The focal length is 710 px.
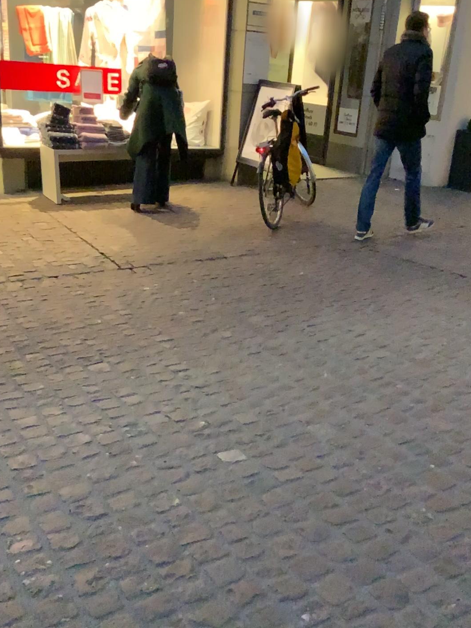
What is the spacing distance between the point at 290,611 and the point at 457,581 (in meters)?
0.48

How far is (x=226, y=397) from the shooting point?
119 inches

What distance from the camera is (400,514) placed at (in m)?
2.18

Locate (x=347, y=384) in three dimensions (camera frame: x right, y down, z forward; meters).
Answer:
(0.51, 0.32, 3.19)

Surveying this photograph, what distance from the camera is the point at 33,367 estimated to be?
3.34 metres

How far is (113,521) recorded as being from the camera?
7.00 feet

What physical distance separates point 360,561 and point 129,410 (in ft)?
4.12

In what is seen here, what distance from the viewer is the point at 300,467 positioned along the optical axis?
8.07ft

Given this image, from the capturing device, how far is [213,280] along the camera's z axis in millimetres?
4812

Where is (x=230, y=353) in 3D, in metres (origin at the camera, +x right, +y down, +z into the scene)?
(-0.03, 0.20, 3.54)

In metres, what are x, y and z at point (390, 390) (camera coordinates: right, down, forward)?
(0.69, 0.34, 3.12)

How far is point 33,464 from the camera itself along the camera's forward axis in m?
2.46

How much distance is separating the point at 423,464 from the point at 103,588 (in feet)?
4.04

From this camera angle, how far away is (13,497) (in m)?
2.26

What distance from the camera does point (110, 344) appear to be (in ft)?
12.0
